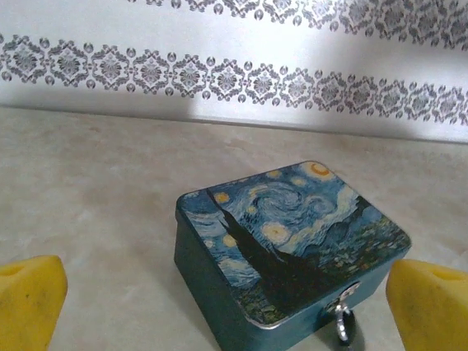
How far is the fingertip position from the tin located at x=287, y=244?
approximately 16.9 cm

